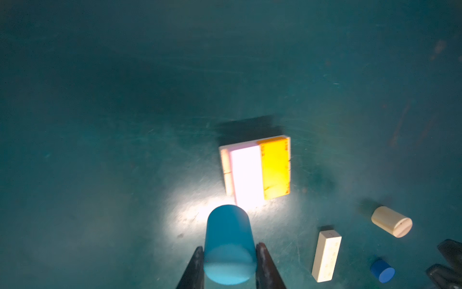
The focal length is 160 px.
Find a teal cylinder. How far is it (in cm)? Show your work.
Location: (227, 232)
Endpoints: (204, 245), (255, 245)
Apparent span = 255 - 204 = 51 px
Physical span ≈ 2.8 cm
Distance from the camera = focal length × physical span / apparent span = 160 × 2.8 / 51 = 8.8 cm
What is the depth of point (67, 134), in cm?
15.1
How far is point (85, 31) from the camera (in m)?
0.134
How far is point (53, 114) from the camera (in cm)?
14.5
